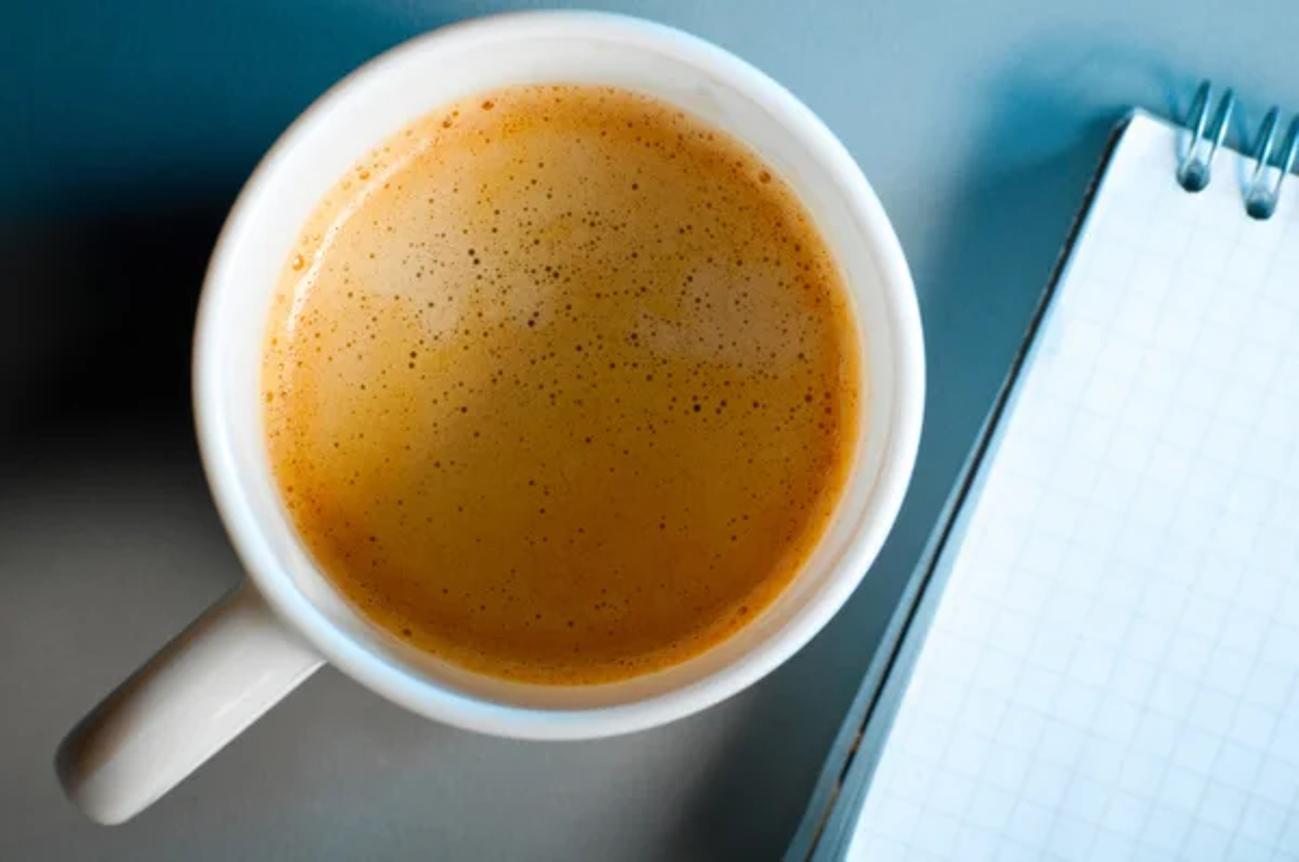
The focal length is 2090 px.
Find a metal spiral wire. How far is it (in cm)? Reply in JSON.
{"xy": [1204, 137], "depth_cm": 27.0}
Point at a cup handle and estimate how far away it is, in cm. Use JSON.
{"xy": [182, 707], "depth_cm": 22.8}
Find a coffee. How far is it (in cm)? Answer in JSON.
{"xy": [561, 384], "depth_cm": 25.6}
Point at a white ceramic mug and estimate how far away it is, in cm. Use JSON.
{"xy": [267, 533], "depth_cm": 23.6}
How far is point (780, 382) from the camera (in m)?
0.257
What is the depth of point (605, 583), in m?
0.258
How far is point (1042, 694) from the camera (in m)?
0.276
